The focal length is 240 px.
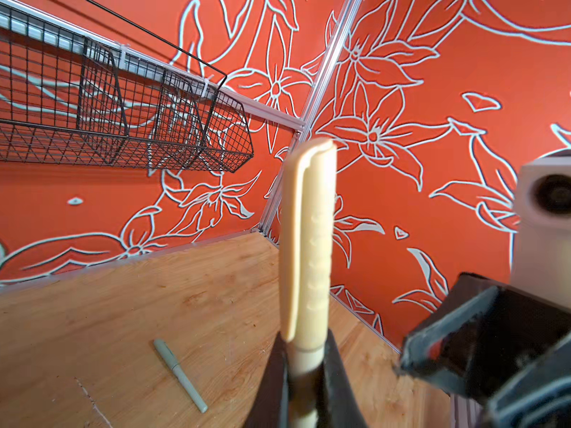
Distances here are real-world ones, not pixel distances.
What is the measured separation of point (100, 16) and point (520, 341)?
566 mm

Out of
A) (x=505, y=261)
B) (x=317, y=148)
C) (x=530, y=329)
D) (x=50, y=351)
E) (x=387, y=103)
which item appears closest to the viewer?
(x=317, y=148)

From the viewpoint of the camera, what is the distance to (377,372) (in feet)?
1.85

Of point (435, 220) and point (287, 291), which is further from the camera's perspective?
point (435, 220)

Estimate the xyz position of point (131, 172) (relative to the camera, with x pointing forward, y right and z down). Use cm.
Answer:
(50.5, -31.2, -8.0)

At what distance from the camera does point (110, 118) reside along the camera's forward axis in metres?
0.42

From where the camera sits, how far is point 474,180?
0.58 metres

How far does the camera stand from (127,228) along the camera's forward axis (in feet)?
1.85

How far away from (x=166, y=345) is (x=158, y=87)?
433mm

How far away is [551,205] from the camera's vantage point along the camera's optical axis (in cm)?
12.0

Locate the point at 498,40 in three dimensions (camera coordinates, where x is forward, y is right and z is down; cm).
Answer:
(52.1, 50.2, -38.3)

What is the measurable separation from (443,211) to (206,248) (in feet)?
2.18

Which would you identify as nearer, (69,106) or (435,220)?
(69,106)

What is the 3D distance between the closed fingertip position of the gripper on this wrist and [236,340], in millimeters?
460

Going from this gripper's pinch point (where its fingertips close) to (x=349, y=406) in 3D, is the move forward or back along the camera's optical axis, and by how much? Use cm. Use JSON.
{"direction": "back", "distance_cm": 3.6}

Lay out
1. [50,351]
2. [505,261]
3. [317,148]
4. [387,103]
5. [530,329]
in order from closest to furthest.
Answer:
[317,148] < [530,329] < [50,351] < [505,261] < [387,103]

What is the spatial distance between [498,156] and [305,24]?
584 mm

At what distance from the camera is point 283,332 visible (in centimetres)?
7.4

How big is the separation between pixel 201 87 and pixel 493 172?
693 mm

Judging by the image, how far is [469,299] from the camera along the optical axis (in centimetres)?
13.1

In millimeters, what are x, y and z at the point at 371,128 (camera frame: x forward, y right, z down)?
(711, 263, -245)

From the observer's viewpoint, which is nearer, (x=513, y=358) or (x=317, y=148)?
(x=317, y=148)

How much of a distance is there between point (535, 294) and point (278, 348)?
0.17m

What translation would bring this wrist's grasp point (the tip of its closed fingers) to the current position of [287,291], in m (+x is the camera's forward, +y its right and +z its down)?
(-0.026, -0.004, -0.027)

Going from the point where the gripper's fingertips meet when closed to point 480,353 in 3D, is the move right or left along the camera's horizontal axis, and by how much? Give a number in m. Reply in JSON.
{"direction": "right", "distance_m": 0.113}

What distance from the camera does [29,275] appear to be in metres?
0.47

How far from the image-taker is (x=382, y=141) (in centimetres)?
69.7
